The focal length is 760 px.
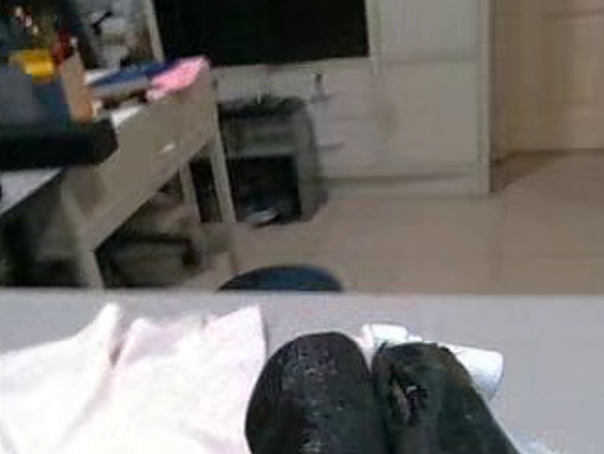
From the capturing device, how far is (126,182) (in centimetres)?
110.3

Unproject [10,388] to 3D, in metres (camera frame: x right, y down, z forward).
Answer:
(-0.203, 0.112, 0.513)

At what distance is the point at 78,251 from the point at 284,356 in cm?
96.3

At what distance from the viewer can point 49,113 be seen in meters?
1.03

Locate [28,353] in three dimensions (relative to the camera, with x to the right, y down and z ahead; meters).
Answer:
(-0.204, 0.095, 0.555)

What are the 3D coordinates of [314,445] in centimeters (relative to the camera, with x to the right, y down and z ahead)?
(0.1, 2.0, 6.8)

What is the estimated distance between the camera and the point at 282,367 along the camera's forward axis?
3.46 inches

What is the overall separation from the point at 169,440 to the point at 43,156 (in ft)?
2.12

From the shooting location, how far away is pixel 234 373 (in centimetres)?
49.8

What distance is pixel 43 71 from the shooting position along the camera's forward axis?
101.0 centimetres

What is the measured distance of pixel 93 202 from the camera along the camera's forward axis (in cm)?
102.7

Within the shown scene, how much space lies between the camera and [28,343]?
58.1 centimetres

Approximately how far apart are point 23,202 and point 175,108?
404 mm

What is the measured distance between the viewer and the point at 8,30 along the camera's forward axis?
102.3 centimetres

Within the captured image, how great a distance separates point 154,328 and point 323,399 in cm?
47.7

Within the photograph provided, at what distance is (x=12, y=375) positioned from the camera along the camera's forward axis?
0.53 meters
